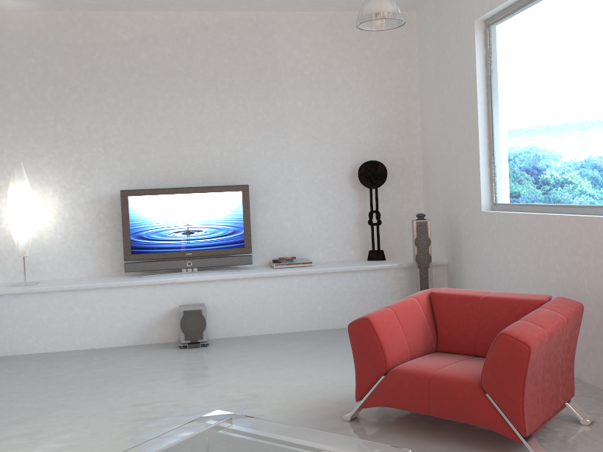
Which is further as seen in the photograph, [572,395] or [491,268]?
[491,268]

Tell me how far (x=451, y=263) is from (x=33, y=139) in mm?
4641

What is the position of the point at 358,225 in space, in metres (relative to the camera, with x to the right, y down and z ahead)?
(0.66, -0.01, 7.54)

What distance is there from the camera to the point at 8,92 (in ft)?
22.3

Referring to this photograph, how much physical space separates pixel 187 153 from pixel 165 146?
9.9 inches

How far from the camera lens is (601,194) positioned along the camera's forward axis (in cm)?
463

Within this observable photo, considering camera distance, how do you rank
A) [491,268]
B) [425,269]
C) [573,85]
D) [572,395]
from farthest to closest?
[425,269] → [491,268] → [573,85] → [572,395]

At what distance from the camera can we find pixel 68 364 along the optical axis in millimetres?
5906

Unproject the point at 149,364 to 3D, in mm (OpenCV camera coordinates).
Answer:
(-1346, 1224, 5780)

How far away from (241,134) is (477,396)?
177 inches

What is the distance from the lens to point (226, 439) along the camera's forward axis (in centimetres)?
315

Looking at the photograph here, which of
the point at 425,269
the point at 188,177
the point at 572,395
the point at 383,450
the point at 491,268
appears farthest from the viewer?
the point at 188,177

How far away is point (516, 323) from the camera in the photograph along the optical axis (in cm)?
357

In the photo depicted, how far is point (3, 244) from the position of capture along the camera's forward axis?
6855 millimetres

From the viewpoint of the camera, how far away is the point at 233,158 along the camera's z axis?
23.8ft

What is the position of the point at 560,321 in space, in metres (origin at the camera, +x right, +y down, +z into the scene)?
(1.47, 0.54, 3.73)

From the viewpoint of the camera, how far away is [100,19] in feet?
22.7

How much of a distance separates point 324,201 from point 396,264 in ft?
3.71

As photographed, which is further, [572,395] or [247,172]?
[247,172]

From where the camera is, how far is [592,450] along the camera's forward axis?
3557 millimetres

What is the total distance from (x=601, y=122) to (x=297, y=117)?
11.7 ft

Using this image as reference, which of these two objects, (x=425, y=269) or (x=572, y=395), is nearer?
(x=572, y=395)

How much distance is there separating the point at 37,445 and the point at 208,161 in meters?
3.87
